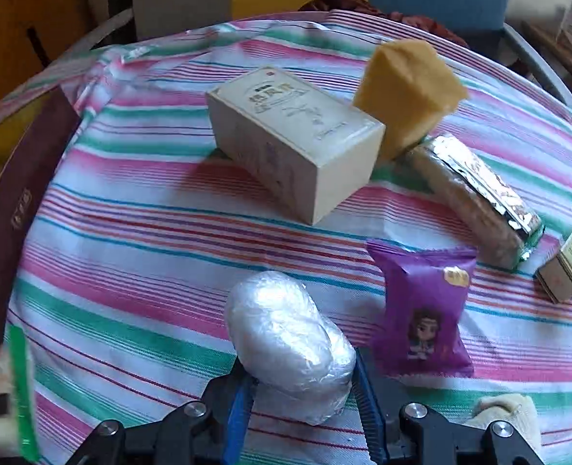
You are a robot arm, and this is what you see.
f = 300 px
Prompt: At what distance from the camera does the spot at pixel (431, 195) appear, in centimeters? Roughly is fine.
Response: Depth: 18 cm.

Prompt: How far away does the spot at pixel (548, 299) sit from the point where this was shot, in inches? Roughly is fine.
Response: It's 5 in away.

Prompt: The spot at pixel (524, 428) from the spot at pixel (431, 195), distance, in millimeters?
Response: 150 mm or so.

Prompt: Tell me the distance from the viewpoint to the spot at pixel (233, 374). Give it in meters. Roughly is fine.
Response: Roughly 0.09 m.

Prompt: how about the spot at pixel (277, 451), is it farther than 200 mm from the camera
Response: No

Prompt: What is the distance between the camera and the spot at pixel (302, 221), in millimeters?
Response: Estimated at 172 mm.

